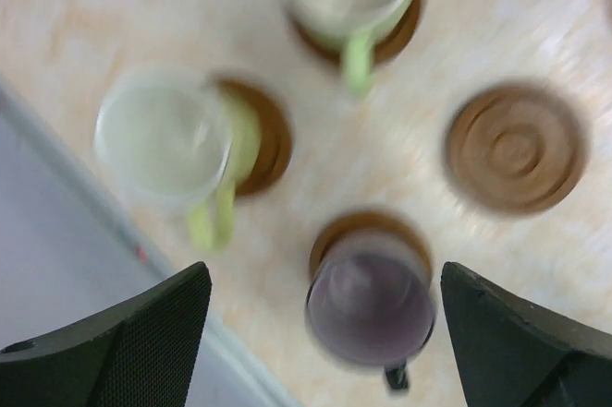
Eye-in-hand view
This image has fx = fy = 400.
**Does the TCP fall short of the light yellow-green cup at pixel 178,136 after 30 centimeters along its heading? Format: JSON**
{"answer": false}

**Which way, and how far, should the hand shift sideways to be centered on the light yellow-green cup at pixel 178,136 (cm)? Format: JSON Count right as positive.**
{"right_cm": -9.8}

